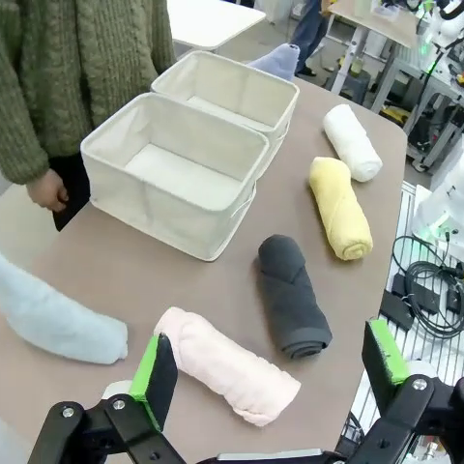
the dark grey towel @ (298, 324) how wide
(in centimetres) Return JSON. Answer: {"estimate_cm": 7.5}
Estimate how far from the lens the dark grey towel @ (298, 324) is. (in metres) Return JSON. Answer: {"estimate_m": 0.503}
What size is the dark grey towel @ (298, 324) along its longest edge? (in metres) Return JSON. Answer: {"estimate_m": 0.205}
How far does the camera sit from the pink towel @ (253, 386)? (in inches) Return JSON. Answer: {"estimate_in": 17.2}
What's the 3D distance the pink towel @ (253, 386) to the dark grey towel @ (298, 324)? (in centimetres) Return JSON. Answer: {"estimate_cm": 11.8}
